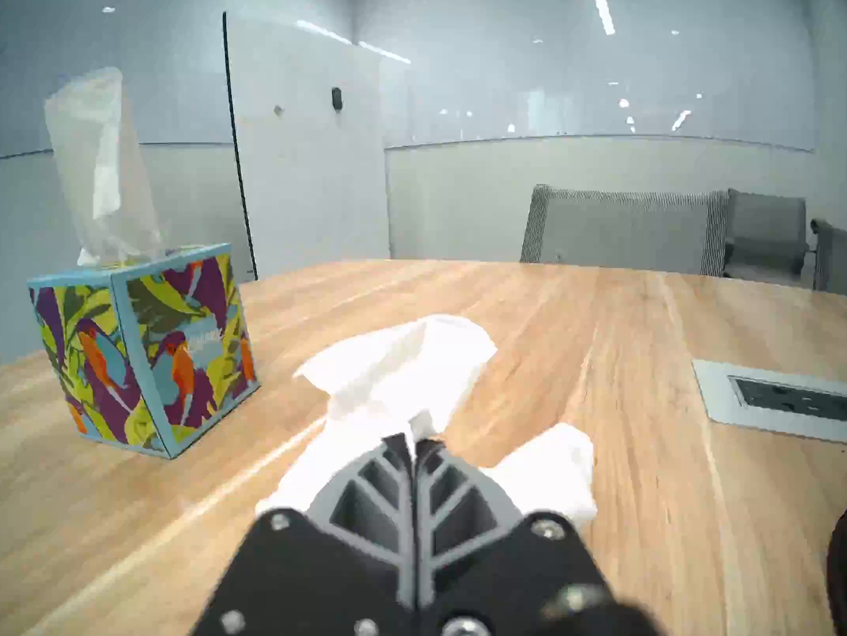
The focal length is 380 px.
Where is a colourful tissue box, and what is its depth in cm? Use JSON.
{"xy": [141, 352], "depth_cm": 22.2}
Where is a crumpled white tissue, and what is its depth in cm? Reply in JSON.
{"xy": [403, 374], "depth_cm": 15.0}
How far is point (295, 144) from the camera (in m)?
2.016
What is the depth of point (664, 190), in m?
2.057
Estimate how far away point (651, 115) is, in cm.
195.7
